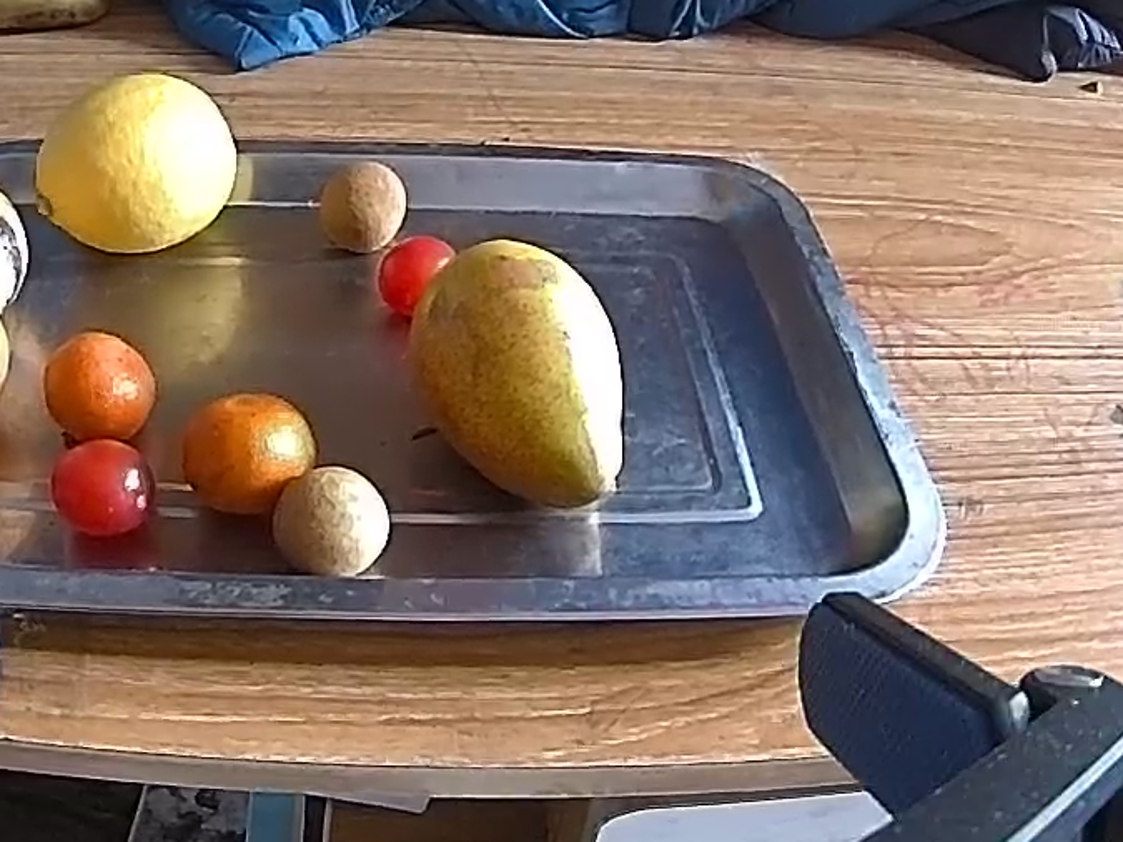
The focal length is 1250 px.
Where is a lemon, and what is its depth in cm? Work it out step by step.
Pixel: (137, 160)
Edge pixels: (37, 163), (237, 163)
Size in the image = 237 - 37 = 200 px
Real size ≈ 6.0 cm
Depth = focal length · real size / size in the image = 1250 · 6.0 / 200 = 37.5 cm
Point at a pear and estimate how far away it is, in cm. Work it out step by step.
Pixel: (516, 355)
Edge pixels: (515, 242), (515, 495)
Size in the image = 495 - 242 = 253 px
Real size ≈ 6.1 cm
Depth = focal length · real size / size in the image = 1250 · 6.1 / 253 = 30.1 cm
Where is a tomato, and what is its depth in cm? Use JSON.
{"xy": [100, 483], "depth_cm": 28.3}
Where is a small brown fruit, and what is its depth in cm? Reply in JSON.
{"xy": [360, 205], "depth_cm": 38.1}
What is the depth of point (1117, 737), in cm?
7.5
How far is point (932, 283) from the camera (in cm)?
38.8
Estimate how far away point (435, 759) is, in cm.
24.9
